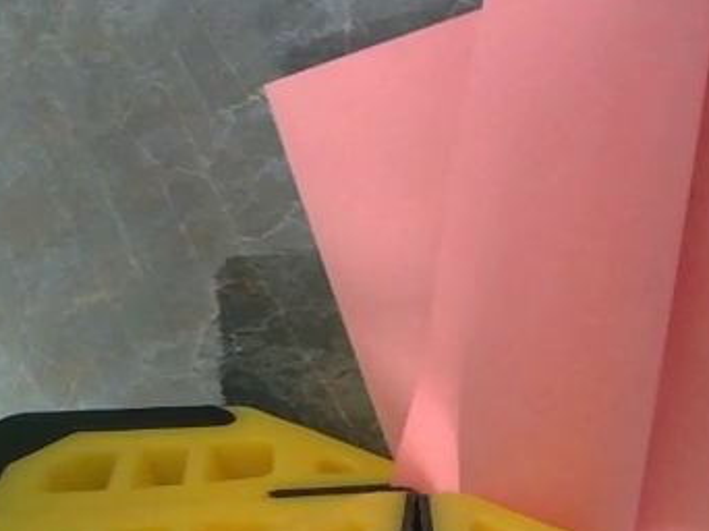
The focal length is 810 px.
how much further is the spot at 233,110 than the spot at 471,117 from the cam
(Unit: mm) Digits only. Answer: 40
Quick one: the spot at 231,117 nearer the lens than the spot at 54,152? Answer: Yes
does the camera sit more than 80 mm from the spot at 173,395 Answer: Yes
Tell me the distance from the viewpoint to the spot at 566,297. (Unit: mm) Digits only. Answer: 85
